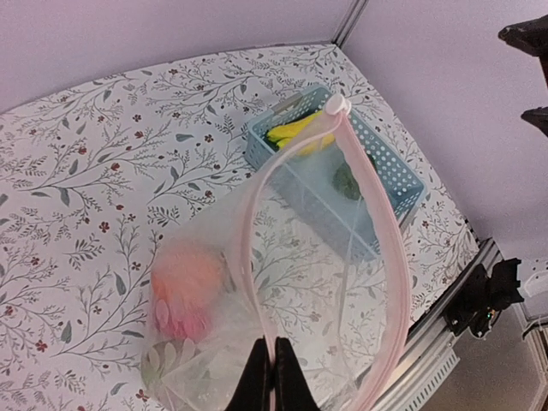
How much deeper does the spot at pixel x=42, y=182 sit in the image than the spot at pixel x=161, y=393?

approximately 80mm

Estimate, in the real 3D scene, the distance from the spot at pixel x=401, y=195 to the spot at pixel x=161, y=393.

approximately 538mm

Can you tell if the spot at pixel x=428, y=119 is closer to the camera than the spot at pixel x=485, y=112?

no

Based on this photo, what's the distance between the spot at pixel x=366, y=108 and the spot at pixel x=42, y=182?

approximately 709mm

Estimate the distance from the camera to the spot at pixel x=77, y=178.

approximately 405mm

